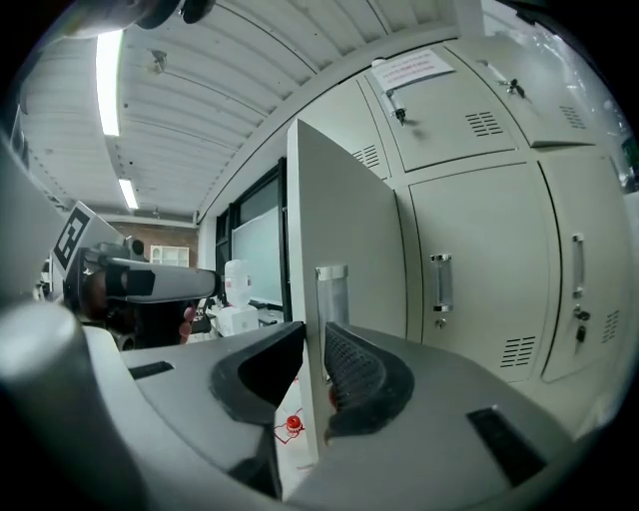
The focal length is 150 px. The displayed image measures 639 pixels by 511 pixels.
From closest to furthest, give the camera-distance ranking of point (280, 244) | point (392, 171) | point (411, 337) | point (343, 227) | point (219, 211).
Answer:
1. point (343, 227)
2. point (411, 337)
3. point (392, 171)
4. point (280, 244)
5. point (219, 211)

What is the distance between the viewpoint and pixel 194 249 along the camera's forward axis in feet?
11.276

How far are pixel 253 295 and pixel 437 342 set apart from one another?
7.913ft

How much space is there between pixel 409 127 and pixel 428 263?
1.000ft

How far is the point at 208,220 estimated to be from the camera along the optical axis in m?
3.239

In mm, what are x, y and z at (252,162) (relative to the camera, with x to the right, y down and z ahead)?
(-898, -1213, 1789)

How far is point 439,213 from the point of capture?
0.231 metres

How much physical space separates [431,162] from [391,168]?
8.5 cm

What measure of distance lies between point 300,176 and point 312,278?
89 millimetres

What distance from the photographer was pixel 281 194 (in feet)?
5.347

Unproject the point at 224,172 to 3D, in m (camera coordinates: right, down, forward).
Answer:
(-1.609, -1.355, 2.172)

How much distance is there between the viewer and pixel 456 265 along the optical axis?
0.693 feet

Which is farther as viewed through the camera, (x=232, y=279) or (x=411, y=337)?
(x=232, y=279)

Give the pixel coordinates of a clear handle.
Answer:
[331,291]

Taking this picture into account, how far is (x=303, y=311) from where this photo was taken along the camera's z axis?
0.371 ft

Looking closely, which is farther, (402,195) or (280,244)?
(280,244)

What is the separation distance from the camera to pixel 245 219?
2633mm

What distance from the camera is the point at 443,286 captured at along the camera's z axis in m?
0.224
